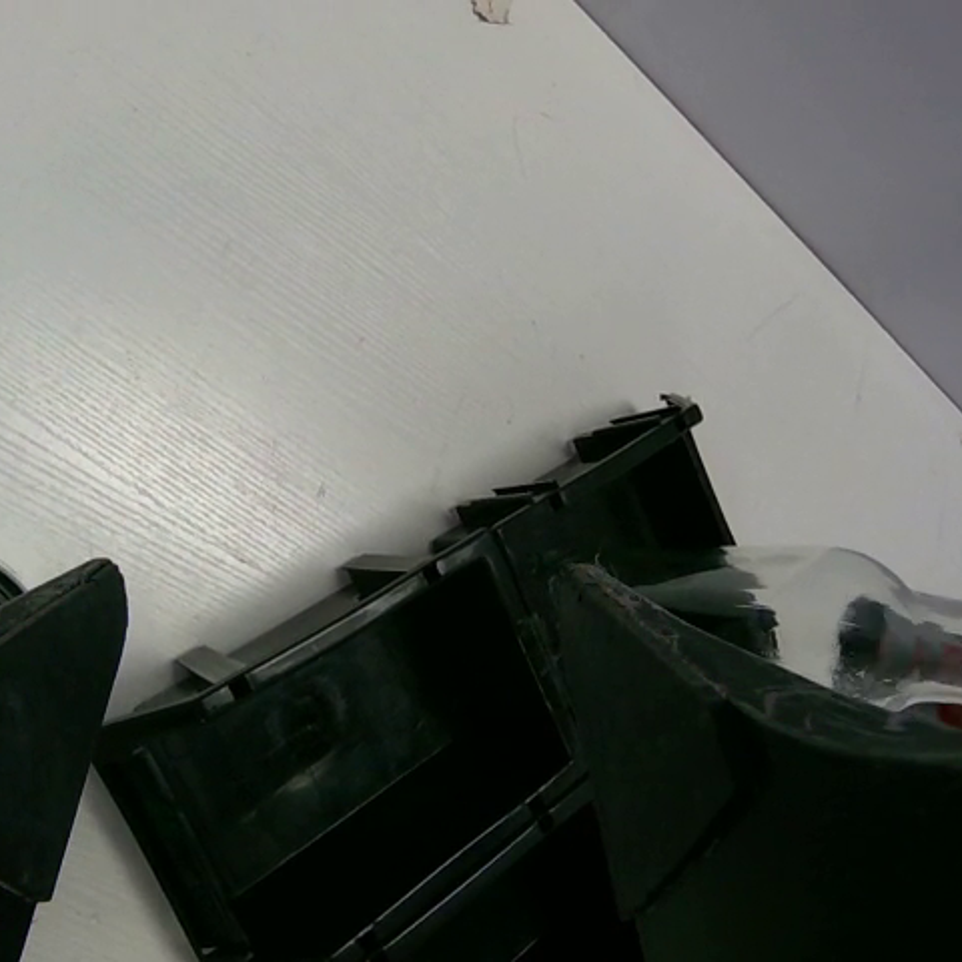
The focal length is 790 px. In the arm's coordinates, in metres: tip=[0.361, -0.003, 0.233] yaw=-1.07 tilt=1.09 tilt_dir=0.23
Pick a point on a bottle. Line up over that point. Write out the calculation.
Bottle: pixel (826, 612)
Going straight down, the gripper lands at: (125, 587)
Offset right in the picture ~ 0.178 m
Offset up in the picture ~ -0.008 m
Picture right, in the arm's axes = (cos(yaw), sin(yaw)) = (cos(-1.07), sin(-1.07)) = (0.480, -0.877)
Picture up, in the arm's axes = (-sin(yaw), cos(yaw)) = (0.877, 0.480)
Move = offset right * picture right + offset up * picture up = 0.178 * (0.480, -0.877) + (-0.008) * (0.877, 0.480) = (0.078, -0.160) m
Goal = tip + move = (0.361, -0.003) + (0.078, -0.160) = (0.439, -0.163) m
Distance to move = sqrt(0.078**2 + (-0.160)**2) = 0.178 m
Lined up to begin with (within 0.02 m)? 0.178 >= 0.02, so no
